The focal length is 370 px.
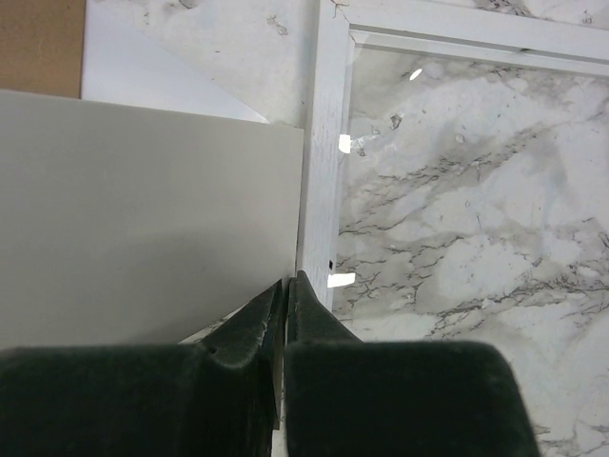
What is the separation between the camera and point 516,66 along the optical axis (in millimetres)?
211

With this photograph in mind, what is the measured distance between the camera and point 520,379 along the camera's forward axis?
0.873 ft

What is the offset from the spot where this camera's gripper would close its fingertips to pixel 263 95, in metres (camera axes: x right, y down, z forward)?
(-0.017, -0.088, 0.039)

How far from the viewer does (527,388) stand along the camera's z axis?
0.269 metres

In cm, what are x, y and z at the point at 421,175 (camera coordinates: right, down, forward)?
(6.6, -3.2, 21.5)

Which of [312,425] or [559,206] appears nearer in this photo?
[312,425]

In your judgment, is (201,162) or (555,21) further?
(555,21)

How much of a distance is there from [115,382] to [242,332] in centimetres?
5.4

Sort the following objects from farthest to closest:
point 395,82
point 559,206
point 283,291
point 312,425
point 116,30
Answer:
point 559,206, point 395,82, point 116,30, point 283,291, point 312,425

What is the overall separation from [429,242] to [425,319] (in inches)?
2.01

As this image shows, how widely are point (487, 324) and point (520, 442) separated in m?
0.247

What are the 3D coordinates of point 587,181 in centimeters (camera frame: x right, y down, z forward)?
(18.2, -3.2, 24.0)

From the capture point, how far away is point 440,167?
216 millimetres

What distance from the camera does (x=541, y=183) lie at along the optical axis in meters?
0.233

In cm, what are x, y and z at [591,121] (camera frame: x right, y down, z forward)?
(17.8, -6.9, 23.0)

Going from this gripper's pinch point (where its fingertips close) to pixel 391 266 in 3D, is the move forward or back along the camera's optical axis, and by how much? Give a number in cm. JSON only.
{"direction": "forward", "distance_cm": 7.5}

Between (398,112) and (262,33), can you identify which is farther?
(398,112)

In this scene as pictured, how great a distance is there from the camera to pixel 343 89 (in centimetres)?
19.5

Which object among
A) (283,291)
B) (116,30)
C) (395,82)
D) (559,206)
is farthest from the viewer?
(559,206)

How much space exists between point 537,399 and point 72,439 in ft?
1.075

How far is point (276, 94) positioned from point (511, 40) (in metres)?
0.133

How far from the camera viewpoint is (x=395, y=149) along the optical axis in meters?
0.208

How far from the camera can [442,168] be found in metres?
0.217

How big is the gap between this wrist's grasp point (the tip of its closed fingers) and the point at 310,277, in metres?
0.065

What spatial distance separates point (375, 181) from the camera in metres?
0.210

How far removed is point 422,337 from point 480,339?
0.043 meters

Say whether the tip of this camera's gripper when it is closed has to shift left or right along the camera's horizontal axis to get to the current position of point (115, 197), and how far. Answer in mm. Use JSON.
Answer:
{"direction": "left", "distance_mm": 58}
